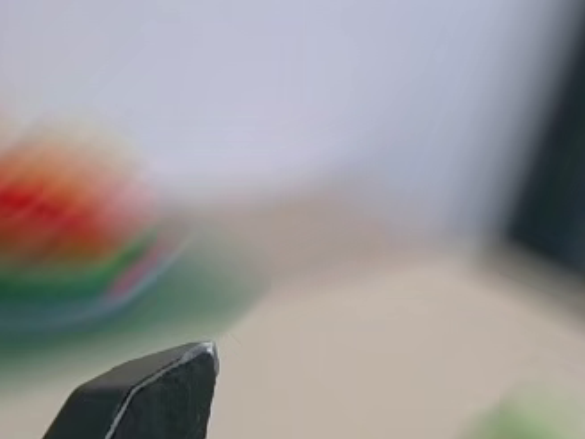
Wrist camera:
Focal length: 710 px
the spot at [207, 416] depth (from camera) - 10 centimetres.
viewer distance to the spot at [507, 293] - 75 centimetres.
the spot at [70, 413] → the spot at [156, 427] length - 1 centimetre.
